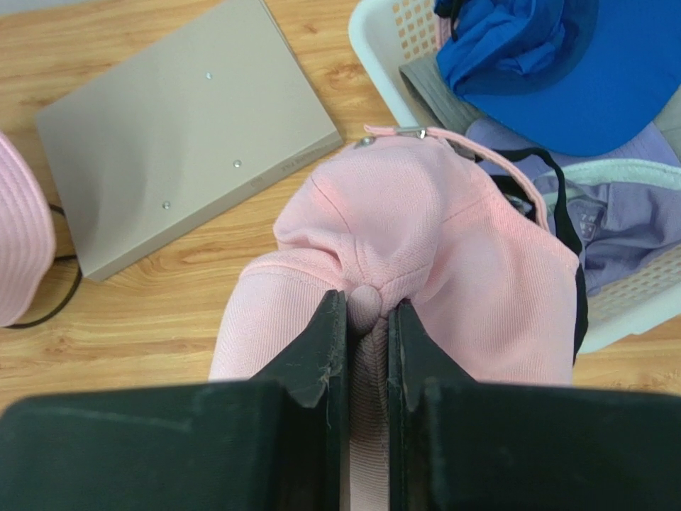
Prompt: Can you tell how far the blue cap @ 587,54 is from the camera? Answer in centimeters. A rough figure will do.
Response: 38 cm or so.

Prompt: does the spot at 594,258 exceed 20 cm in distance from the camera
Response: Yes

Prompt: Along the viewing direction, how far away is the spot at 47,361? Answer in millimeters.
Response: The depth is 516 mm.

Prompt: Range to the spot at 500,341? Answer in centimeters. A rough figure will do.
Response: Around 15 cm.

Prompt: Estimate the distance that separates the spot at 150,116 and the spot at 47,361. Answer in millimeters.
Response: Estimated: 293 mm.

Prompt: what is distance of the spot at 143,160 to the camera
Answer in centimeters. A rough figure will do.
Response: Roughly 52 cm from the viewpoint.

